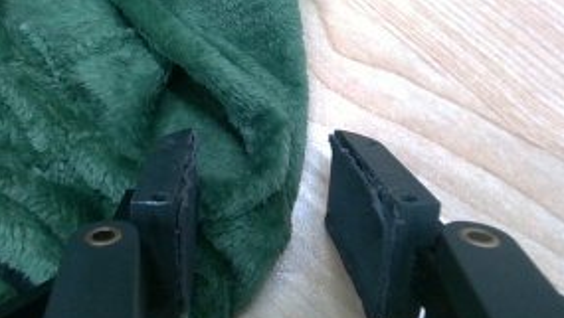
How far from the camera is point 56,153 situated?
87mm

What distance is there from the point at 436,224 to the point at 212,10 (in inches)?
2.81

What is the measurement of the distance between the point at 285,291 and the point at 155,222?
0.052 meters

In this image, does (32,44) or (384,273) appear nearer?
(384,273)

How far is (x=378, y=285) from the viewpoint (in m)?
0.078

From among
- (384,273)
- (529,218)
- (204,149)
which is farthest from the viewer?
(529,218)

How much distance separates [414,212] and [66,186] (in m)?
0.068

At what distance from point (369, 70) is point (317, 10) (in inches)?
0.98

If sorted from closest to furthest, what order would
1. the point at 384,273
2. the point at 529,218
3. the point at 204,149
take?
the point at 384,273 → the point at 204,149 → the point at 529,218

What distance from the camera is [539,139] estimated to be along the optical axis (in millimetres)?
125

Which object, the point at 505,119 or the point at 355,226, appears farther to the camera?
the point at 505,119

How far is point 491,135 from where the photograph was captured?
0.409ft

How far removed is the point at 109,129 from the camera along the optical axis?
0.094 metres

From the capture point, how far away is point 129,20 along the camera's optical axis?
107 mm

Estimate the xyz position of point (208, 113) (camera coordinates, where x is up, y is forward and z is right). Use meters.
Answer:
(0.011, 0.102, -0.018)

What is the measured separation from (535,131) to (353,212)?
2.74 inches

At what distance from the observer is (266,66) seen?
102 mm

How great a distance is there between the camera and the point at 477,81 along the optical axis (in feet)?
0.424

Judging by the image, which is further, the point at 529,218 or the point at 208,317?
the point at 529,218

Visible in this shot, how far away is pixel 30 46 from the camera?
9.9 cm

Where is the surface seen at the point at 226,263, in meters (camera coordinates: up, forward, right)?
(-0.022, 0.089, -0.012)

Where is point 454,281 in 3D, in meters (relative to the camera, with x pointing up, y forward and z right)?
(-0.017, 0.064, 0.024)
